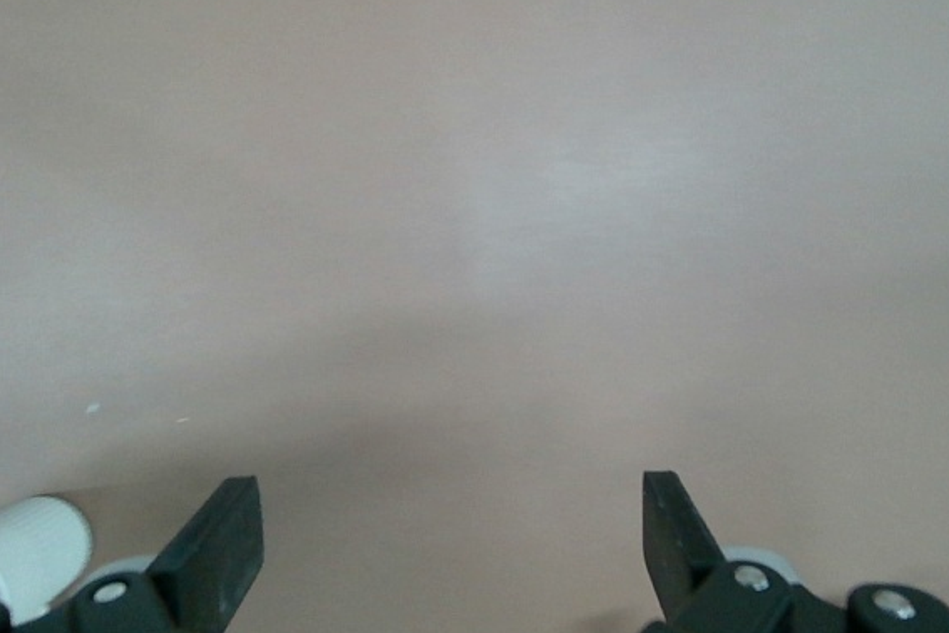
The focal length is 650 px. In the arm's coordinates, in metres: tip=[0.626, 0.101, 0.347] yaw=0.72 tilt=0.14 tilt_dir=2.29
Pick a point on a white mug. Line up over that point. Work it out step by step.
White mug: at (25, 548)
Going straight down, the gripper lands at: (479, 335)
Offset right in the picture ≈ -0.312 m
Offset up in the picture ≈ -0.133 m
Picture right, in the arm's axes = (cos(yaw), sin(yaw)) = (cos(0.72), sin(0.72)) = (0.752, 0.659)
Picture up, in the arm's axes = (-sin(yaw), cos(yaw)) = (-0.659, 0.752)
Move = offset right × picture right + offset up × picture up = -0.312 × (0.752, 0.659) + (-0.133) × (-0.659, 0.752) = (-0.147, -0.306) m
New position = tip + move = (0.626, 0.101) + (-0.147, -0.306) = (0.479, -0.205) m
Length of the move = √((-0.147)² + (-0.306)²) = 0.339 m
Lined up already (within 0.02 m)? 0.339 ≥ 0.02, so no
